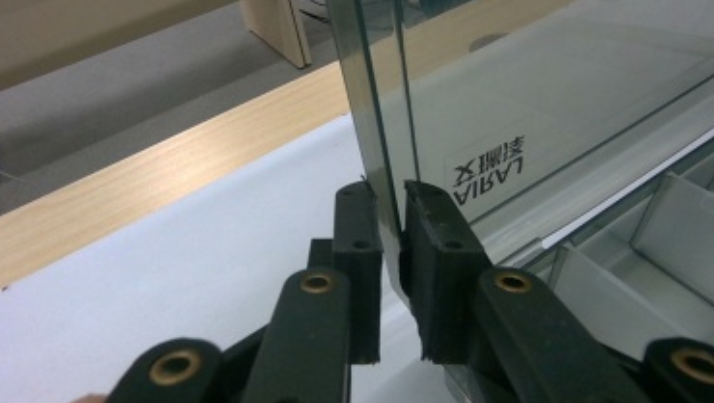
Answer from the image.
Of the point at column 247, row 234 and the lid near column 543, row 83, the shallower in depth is the lid near column 543, row 83.
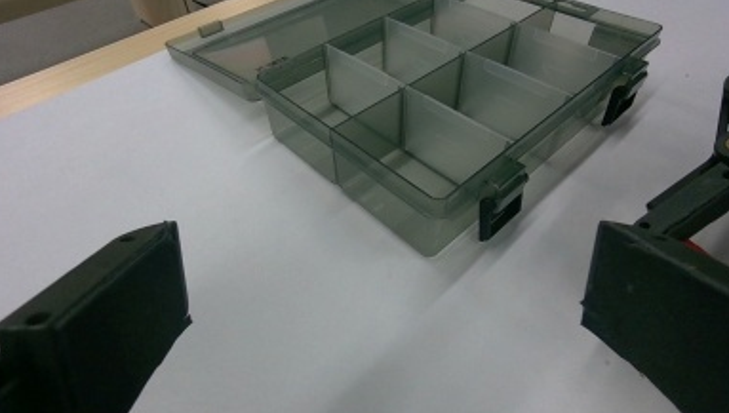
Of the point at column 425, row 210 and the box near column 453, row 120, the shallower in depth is the point at column 425, row 210.
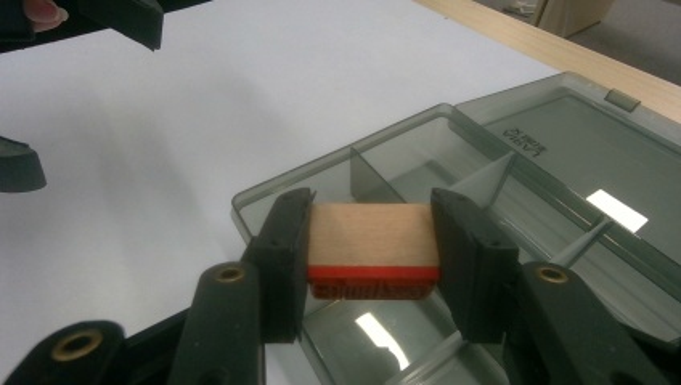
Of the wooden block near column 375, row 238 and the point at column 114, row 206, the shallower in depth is the wooden block near column 375, row 238.
